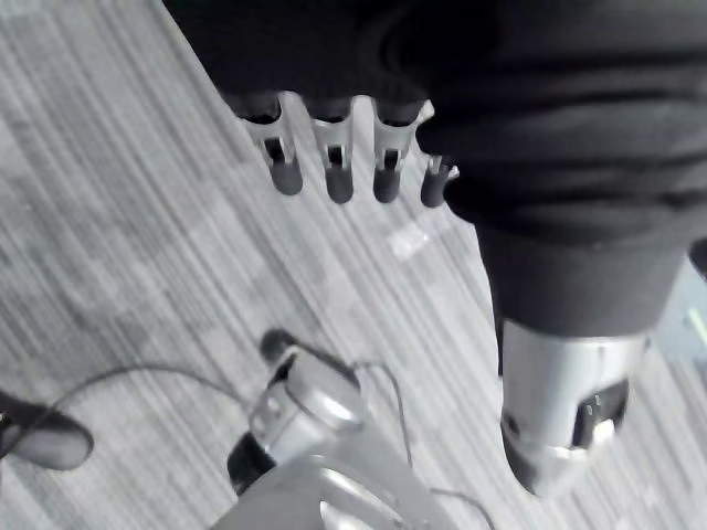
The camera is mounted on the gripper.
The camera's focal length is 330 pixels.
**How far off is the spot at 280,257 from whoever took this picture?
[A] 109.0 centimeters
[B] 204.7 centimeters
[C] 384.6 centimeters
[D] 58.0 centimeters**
D

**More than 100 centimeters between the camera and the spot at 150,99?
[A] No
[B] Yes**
A

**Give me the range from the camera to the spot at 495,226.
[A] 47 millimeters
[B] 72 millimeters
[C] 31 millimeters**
B

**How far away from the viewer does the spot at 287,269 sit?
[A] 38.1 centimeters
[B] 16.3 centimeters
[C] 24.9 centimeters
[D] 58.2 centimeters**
D

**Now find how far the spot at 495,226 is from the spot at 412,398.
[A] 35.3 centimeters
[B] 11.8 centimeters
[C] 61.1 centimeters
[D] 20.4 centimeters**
C

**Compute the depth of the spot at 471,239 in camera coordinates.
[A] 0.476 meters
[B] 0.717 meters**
B

